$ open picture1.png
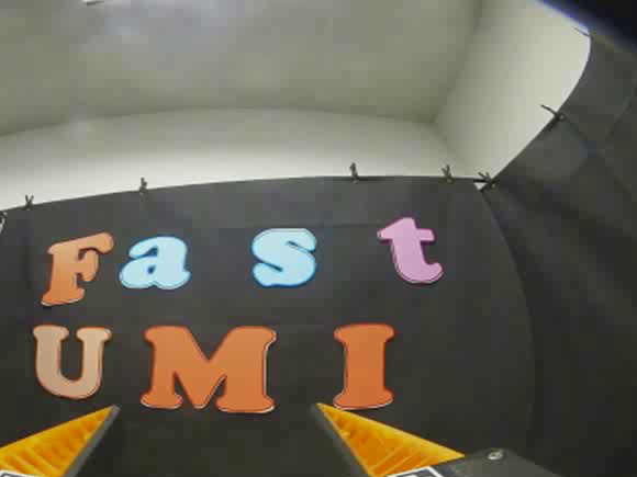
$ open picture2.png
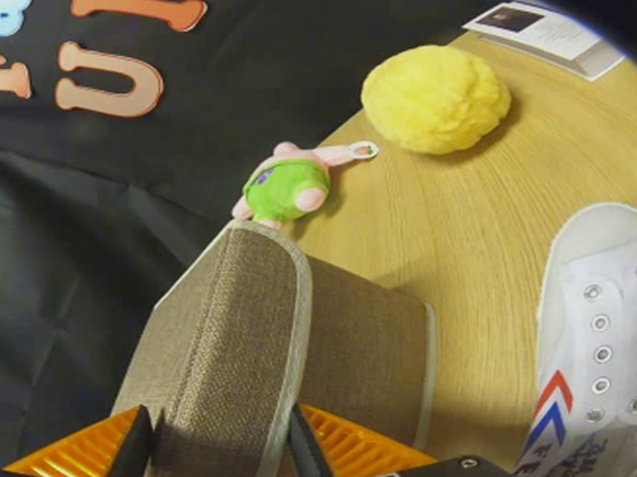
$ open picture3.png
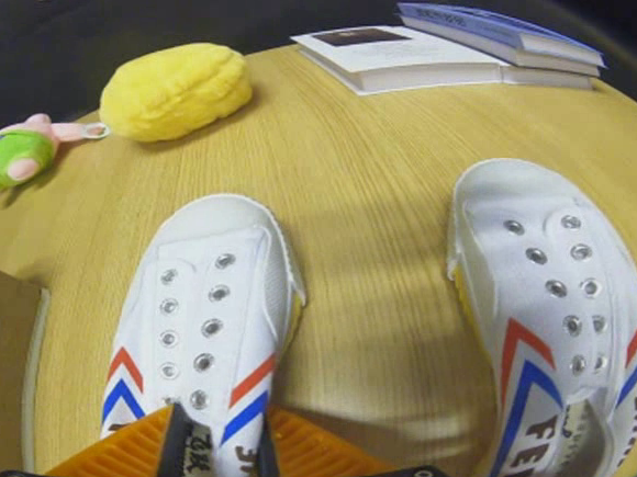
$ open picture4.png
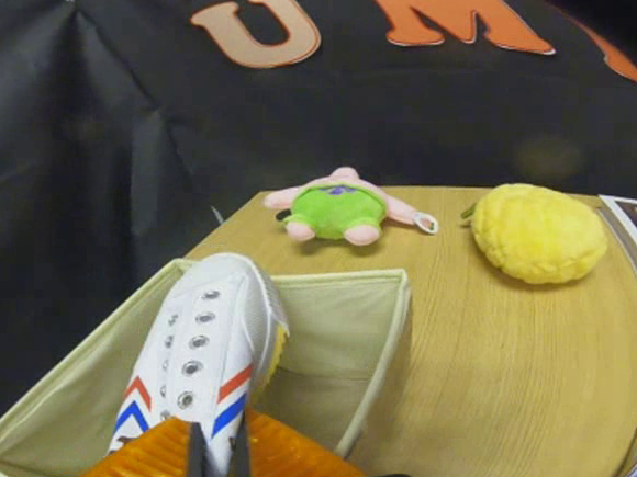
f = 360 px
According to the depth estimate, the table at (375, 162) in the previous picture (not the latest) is 22.2 cm from the camera.
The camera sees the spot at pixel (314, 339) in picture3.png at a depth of 15.9 cm.
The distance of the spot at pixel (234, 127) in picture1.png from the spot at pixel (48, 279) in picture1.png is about 168.7 cm.
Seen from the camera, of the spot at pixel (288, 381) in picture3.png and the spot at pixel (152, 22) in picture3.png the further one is the spot at pixel (152, 22) in picture3.png.
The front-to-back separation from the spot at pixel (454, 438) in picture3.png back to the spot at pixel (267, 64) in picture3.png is 26.6 cm.
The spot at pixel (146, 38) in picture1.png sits 158.5 cm from the camera.
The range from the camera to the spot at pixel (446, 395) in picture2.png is 20.5 cm.
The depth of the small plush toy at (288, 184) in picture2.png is 47.6 cm.
